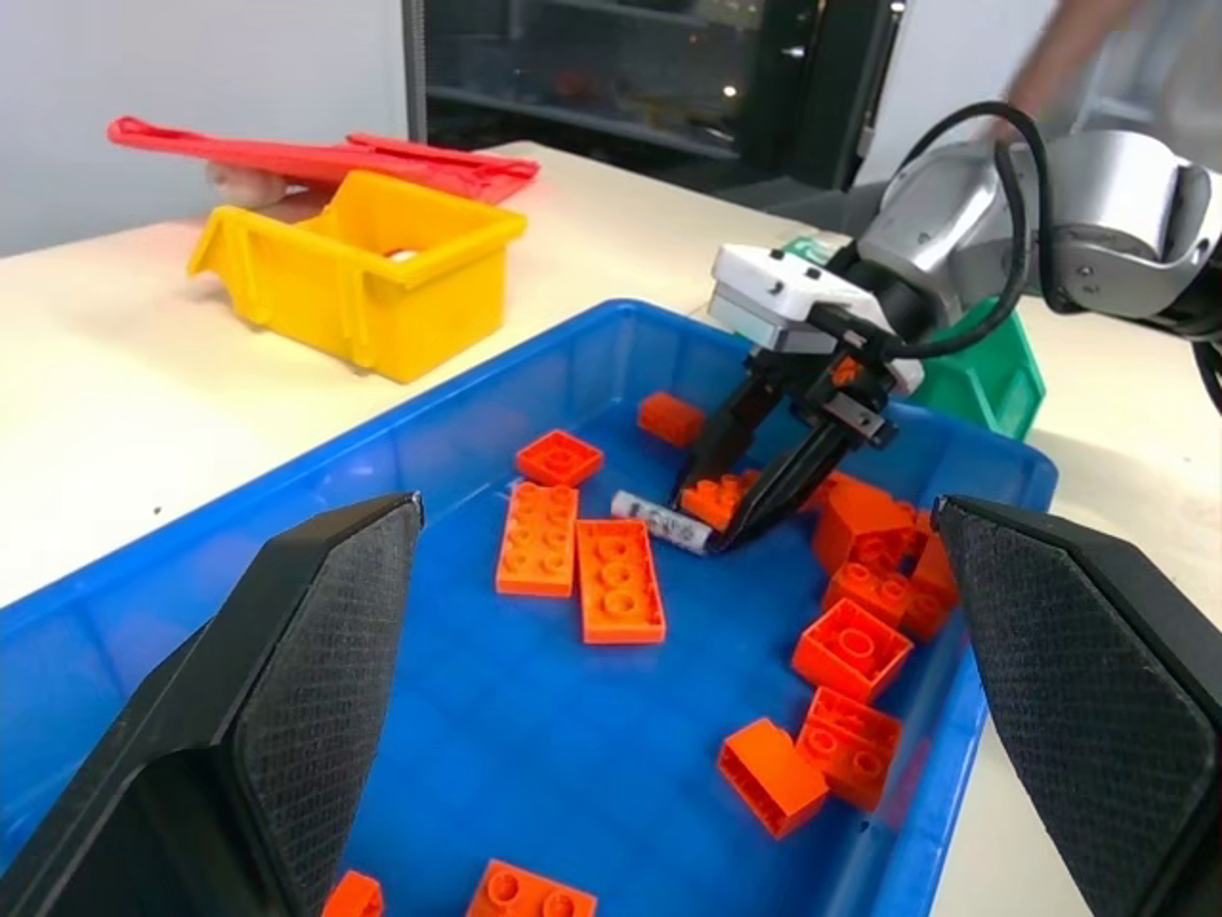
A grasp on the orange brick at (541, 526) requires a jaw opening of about 2.9 cm.
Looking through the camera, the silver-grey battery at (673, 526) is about 32.8 cm away.
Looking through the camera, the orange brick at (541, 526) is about 32.5 cm away.
